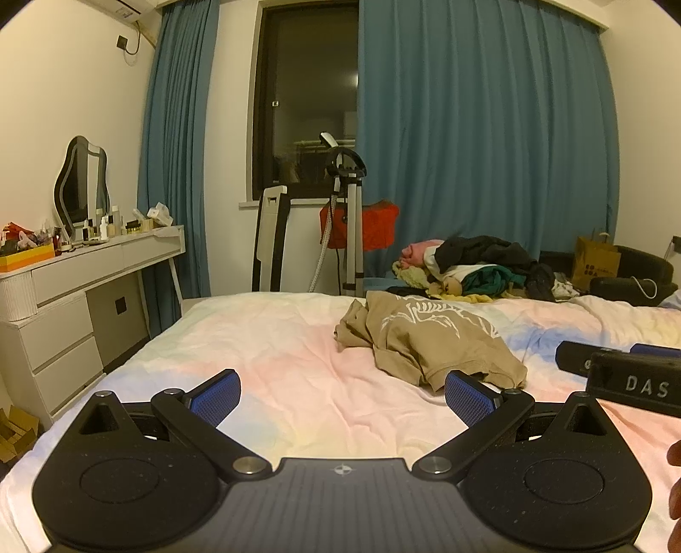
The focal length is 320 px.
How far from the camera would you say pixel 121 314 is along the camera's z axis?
5.200ft

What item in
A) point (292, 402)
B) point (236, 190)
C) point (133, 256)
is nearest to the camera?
point (292, 402)

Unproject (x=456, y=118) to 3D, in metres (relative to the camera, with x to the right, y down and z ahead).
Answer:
(0.606, -0.978, 1.447)

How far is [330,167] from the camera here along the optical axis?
1.034 metres

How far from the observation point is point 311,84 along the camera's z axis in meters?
1.650

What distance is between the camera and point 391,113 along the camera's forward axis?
1465mm

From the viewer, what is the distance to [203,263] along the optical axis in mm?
1839

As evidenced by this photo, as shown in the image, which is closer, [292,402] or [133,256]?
[292,402]

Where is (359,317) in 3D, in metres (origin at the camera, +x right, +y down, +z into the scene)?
(0.026, 0.026, 0.512)

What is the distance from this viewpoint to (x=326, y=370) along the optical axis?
0.466m

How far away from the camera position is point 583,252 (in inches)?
56.21

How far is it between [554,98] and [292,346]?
6.661 feet

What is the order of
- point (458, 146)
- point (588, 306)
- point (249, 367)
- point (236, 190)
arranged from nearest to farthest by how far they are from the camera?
point (249, 367)
point (588, 306)
point (458, 146)
point (236, 190)

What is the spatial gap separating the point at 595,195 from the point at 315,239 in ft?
5.941

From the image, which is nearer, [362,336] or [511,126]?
[362,336]

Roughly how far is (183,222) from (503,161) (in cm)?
190.5

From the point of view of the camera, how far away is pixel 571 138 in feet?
4.557

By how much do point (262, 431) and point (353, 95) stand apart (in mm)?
1905

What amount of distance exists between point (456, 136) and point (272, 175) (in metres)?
1.105

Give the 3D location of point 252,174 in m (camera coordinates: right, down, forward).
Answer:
(-0.547, -0.757, 1.769)

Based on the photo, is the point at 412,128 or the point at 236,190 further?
the point at 236,190

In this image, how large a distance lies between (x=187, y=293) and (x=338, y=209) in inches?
46.47

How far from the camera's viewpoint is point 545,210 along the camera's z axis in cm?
155.4
